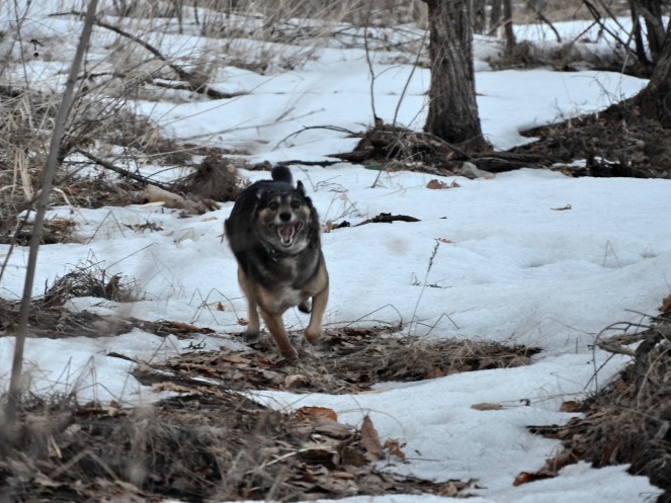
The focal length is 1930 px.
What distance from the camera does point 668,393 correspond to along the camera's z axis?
7519 millimetres

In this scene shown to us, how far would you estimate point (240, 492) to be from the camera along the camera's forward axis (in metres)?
6.73

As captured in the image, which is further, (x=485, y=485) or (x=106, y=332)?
(x=485, y=485)

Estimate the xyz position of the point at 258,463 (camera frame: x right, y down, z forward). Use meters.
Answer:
(-0.28, 0.77, 7.05)

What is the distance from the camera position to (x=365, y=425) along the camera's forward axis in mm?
8062

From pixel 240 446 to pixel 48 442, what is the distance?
3.01 ft

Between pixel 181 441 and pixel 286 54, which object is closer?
pixel 181 441

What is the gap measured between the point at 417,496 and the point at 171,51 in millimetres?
15668

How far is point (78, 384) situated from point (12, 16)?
16.1 metres

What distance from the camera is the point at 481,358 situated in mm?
10460

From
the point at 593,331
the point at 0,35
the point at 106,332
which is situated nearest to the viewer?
the point at 106,332

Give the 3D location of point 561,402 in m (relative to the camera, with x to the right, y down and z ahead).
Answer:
(1.00, 0.67, 8.59)

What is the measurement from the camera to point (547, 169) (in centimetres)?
2067

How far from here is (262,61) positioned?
25.7 m

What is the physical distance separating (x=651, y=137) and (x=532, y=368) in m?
13.5

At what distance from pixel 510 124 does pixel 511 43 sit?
26.0 feet

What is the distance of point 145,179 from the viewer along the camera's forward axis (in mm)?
18517

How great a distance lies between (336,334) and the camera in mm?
12320

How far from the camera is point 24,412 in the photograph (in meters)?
6.93

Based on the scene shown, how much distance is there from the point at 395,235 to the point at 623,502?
30.3 feet

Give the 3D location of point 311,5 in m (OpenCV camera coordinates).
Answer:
(-0.26, -2.59, 20.30)

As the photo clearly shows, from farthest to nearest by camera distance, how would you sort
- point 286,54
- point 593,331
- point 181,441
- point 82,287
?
point 286,54 > point 82,287 > point 593,331 > point 181,441

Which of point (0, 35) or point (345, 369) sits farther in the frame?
point (0, 35)
